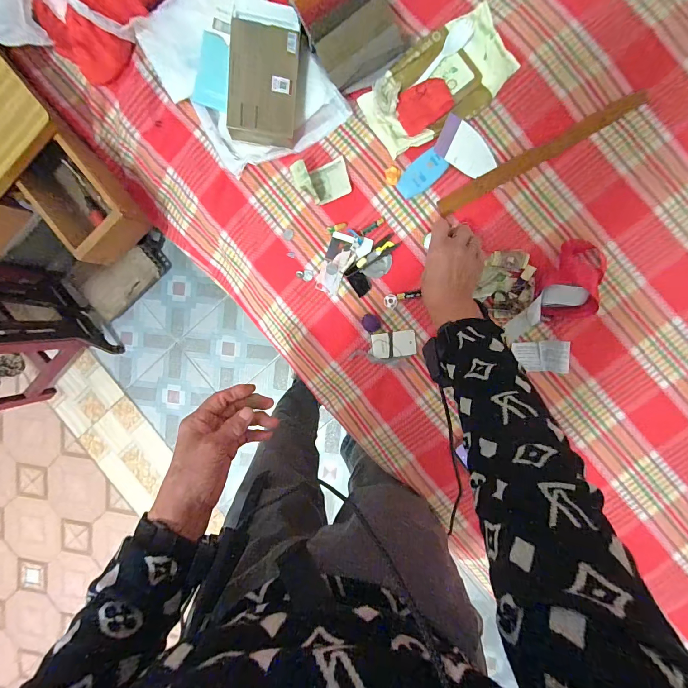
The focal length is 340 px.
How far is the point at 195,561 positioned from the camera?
33.0 centimetres

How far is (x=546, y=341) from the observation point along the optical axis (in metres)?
0.536

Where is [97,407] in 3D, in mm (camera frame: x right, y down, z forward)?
(-1014, 262, 1397)

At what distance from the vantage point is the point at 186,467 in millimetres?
351

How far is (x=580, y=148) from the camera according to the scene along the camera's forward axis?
52.4 centimetres

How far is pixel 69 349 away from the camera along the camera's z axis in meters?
1.336

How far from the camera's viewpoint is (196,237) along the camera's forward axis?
2.106ft

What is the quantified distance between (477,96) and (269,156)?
0.339m

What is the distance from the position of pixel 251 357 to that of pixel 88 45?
36.33 inches

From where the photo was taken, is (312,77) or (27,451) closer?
(312,77)

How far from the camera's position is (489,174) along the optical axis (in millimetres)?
536

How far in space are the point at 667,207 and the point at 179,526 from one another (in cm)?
78.2

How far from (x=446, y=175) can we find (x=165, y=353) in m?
1.249

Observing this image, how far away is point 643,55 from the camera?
1.623 ft

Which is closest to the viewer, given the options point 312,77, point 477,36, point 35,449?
point 477,36

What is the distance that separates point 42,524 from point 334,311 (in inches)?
70.81

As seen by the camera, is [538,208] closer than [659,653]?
No

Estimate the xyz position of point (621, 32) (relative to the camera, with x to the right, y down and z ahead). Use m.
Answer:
(0.411, -0.461, 0.502)

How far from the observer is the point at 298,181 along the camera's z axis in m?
0.537

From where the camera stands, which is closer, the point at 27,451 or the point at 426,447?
the point at 426,447

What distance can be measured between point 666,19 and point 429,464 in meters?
0.762

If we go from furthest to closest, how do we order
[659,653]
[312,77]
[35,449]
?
[35,449] > [312,77] > [659,653]

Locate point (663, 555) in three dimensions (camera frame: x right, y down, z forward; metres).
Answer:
(0.516, 0.341, 0.548)
